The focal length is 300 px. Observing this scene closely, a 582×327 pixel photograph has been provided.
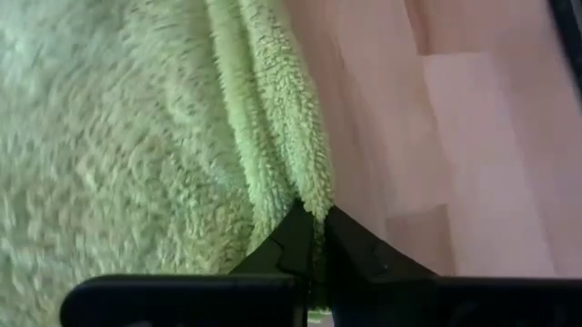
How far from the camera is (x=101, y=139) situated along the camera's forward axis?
0.093 metres

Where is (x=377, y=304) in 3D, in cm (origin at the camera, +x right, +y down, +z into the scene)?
(1.5, 2.5, 5.3)

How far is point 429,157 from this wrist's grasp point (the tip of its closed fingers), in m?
0.050

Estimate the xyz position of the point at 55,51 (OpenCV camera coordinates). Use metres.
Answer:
(-0.076, -0.037, 0.093)

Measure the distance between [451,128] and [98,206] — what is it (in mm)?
133

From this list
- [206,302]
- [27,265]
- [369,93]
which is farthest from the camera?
[369,93]

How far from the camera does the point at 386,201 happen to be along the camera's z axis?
0.111 meters

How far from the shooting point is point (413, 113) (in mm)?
118

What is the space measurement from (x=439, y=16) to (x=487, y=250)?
101 millimetres

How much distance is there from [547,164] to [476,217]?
4.7 cm

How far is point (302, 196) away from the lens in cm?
9.9

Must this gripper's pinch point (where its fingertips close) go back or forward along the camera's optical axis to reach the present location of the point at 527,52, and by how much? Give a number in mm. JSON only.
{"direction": "forward", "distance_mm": 25}

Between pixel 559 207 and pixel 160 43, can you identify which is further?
pixel 559 207

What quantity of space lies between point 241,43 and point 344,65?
0.129 ft

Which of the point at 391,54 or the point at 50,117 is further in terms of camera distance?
the point at 391,54

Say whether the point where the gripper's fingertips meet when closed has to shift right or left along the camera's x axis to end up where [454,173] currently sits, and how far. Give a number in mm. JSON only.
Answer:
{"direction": "right", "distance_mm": 55}

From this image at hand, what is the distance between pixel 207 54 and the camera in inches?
3.98

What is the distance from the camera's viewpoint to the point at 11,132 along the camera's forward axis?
0.088 metres

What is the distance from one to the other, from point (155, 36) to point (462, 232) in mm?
136

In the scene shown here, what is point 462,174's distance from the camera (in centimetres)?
12.0

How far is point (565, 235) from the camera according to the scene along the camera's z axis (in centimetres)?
13.1

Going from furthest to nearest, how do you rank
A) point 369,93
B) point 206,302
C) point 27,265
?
1. point 369,93
2. point 27,265
3. point 206,302

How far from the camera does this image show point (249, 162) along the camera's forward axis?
0.327 feet

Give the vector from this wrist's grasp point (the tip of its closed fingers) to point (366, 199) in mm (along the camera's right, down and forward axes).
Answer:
(17, -7, 0)

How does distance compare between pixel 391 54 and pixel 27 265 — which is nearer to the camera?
pixel 27 265

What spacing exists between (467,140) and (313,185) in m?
0.073

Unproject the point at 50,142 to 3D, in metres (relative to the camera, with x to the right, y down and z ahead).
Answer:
(-0.075, -0.007, 0.090)
